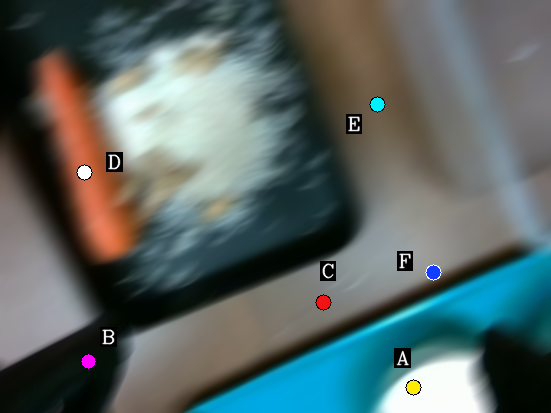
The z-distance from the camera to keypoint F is 27 cm.
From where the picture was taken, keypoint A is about 23 cm away.
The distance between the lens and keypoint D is 24 cm.
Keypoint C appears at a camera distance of 28 cm.
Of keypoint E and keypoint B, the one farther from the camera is keypoint E.
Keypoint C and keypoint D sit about 19 cm from each other.
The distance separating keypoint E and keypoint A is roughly 19 cm.
